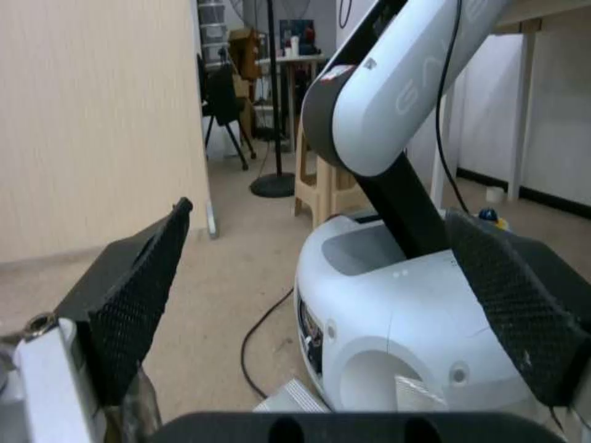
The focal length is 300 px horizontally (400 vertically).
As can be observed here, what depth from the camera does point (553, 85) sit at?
54.22 inches

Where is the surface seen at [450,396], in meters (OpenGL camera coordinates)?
(0.228, -0.194, -0.436)

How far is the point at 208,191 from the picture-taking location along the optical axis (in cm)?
144.0

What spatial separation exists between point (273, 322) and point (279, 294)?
11.9 centimetres

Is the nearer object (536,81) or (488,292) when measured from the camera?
(488,292)

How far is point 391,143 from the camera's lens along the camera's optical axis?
47.7 centimetres

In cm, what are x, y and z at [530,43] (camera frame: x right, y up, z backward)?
(111.0, 63.0, -139.7)

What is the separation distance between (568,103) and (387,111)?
1.419 m

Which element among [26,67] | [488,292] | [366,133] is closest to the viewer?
[488,292]

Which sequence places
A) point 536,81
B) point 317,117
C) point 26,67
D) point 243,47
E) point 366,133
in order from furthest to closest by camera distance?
point 243,47
point 536,81
point 26,67
point 317,117
point 366,133

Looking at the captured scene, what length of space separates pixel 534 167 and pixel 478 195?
10.35 inches

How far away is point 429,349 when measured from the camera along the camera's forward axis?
44.8 centimetres

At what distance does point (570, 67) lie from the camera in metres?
1.310

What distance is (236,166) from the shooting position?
2561 millimetres

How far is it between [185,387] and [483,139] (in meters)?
1.832

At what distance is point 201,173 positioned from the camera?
1413 millimetres

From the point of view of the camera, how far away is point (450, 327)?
0.462m

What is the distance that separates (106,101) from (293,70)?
1947 millimetres

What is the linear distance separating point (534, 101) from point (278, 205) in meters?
1.356

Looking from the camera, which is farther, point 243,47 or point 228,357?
point 243,47

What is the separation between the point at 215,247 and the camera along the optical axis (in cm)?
130.1

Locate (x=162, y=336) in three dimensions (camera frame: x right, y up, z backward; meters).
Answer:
(-0.380, -0.246, -0.847)

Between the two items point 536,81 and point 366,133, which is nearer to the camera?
point 366,133
